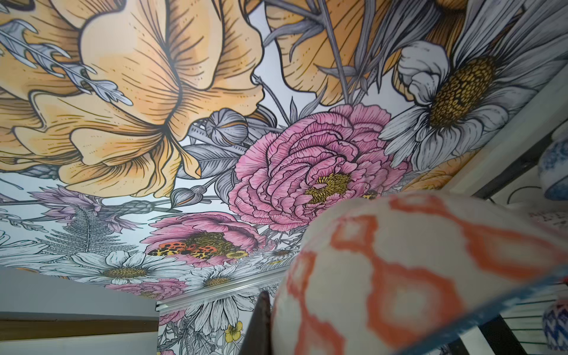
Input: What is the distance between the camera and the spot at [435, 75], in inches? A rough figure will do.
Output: 9 inches.
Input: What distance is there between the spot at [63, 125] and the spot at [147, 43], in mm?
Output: 124 millimetres.
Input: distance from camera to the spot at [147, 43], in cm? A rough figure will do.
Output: 16 centimetres.
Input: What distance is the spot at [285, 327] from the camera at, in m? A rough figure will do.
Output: 0.06 metres.
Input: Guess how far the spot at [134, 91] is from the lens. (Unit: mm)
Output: 184 millimetres.
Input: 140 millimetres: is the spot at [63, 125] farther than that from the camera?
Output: Yes.
